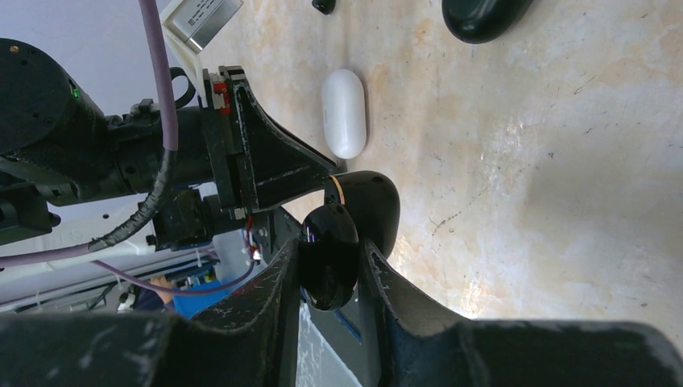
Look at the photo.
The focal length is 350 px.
Query: What distance separates the surface at (153, 110) from the surface at (76, 28)?
(a) 54.0 cm
(b) 77.4 cm
Result: a
Query: What distance separates the surface at (555, 309) from the surface at (576, 64)?
(a) 7.9 cm
(b) 3.7 cm
(c) 11.6 cm
(d) 5.4 cm
Result: c
Query: What distance separates the surface at (289, 60) from the surface at (302, 76)?
(a) 1.4 cm
(b) 0.7 cm
(c) 3.1 cm
(d) 0.3 cm
Result: c
Query: Tell me the distance from the viewpoint to the surface at (302, 76).
(a) 19.8 cm
(b) 33.8 cm
Result: b
